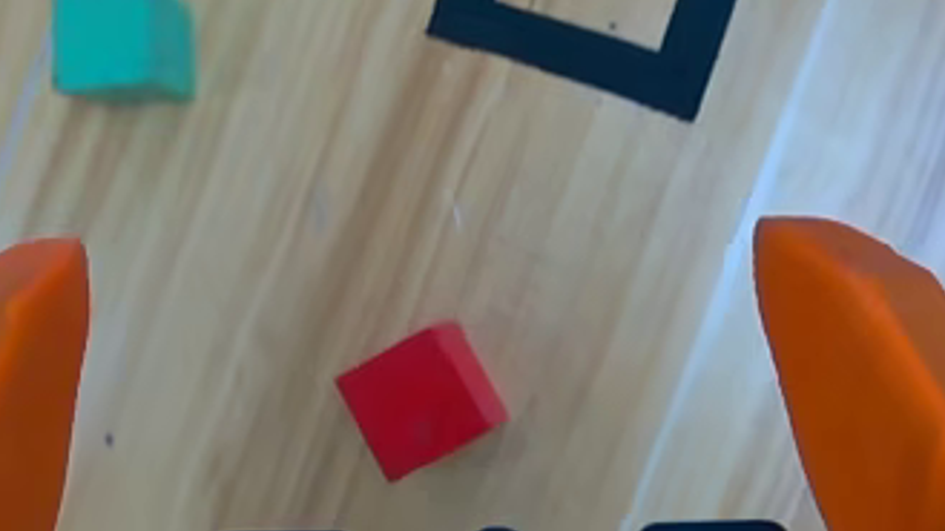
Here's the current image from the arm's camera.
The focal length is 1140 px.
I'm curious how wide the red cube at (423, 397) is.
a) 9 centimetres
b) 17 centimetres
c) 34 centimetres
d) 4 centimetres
d) 4 centimetres
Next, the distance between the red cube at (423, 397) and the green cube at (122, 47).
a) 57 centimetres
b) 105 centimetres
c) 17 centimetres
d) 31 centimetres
c) 17 centimetres
